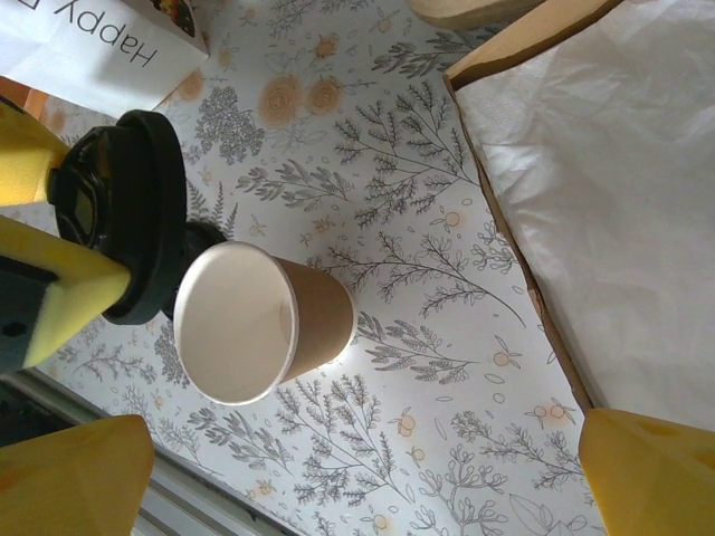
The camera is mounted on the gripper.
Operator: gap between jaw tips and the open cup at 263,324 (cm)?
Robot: About 21.6 cm
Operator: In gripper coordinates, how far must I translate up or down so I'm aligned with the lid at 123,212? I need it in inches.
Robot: 1.0 in up
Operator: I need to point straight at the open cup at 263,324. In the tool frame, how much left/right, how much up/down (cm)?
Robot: 6.6 cm to the left; 8.9 cm down
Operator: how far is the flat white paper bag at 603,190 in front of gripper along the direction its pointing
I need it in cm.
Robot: About 13.4 cm
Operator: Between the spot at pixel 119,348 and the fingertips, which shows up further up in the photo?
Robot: The spot at pixel 119,348
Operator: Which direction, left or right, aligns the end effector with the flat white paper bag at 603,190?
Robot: Right
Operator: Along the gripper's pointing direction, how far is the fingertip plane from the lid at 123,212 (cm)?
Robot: About 7.5 cm
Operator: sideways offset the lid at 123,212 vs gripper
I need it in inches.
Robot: 3.3 in to the left
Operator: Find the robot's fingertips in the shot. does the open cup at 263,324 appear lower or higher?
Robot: Higher
